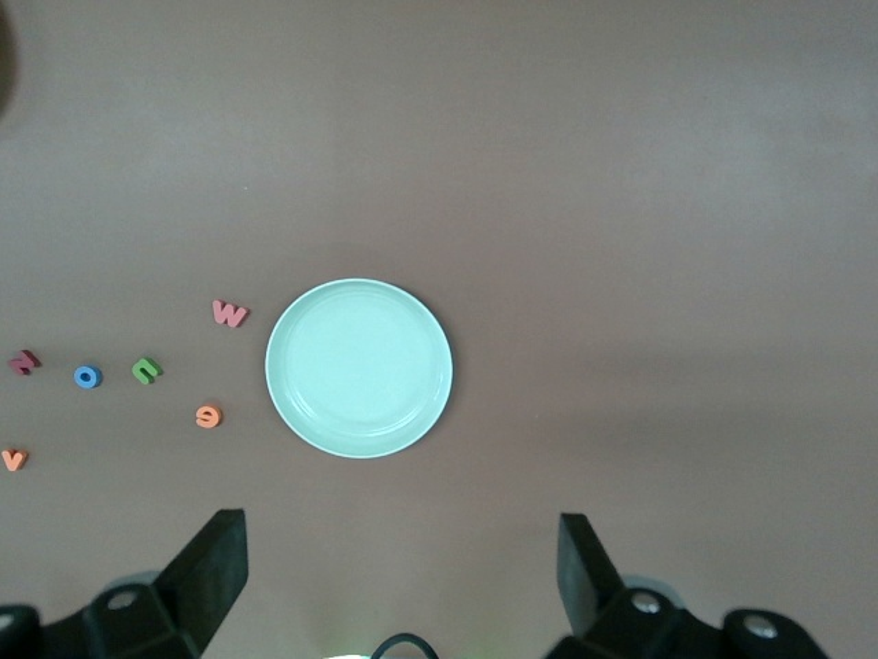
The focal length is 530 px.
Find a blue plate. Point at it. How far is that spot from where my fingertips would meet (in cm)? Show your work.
Where the fingertips would meet: pixel (407, 525), depth ~ 16.4 cm
Blue plate: pixel (358, 356), depth ~ 58.4 cm
Ahead = object depth - fingertip depth = 58.4 - 16.4 = 42.0 cm
Right of the fingertips ~ -8.1 cm
Down from the fingertips ~ -3.3 cm
Total distance = sqrt(ahead**2 + right**2 + down**2) = sqrt(42.0**2 + (-8.1)**2 + (-3.3)**2) = 42.9 cm
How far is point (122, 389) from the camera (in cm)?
59.9
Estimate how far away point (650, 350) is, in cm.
58.6
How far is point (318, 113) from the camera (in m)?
0.54
